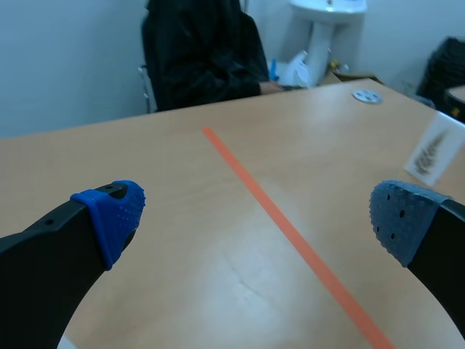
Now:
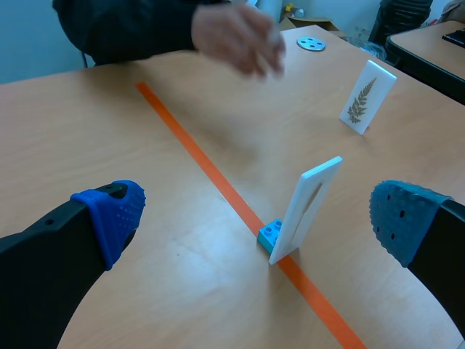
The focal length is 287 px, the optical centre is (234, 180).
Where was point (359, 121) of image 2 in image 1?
[427, 172]
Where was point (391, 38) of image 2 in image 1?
[449, 91]
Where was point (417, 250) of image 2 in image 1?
on the gripper
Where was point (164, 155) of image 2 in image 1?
[227, 196]
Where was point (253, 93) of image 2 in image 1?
[312, 140]
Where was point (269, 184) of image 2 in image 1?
[335, 232]
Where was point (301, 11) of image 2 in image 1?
[345, 66]
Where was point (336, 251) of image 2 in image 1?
[416, 314]
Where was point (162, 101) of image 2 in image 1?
[224, 144]
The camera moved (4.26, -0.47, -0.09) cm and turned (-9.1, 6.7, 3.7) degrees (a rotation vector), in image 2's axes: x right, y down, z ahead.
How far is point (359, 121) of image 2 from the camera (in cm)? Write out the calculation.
In image 1: (427, 172)
Lens distortion: small
With the camera's turn undone = (427, 172) rotated by (9.1, -6.7, -3.7) degrees = (383, 117)
Shift in x = 383 - 359 = 24 px
Pixels from centre = 383 - 234 = 149 px
Depth = (focal length · move right - pixels from centre · move ahead) / shift = (287 · 4.26 - 149 · (-0.09)) / 24 = (1222.62 - (-13.41)) / 24 = 1236.03 / 24 = 51.5 cm
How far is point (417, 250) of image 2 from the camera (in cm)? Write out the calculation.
In image 1: it moves with the camera, so can't triangulate
Estimated depth ≈ 8.8 cm
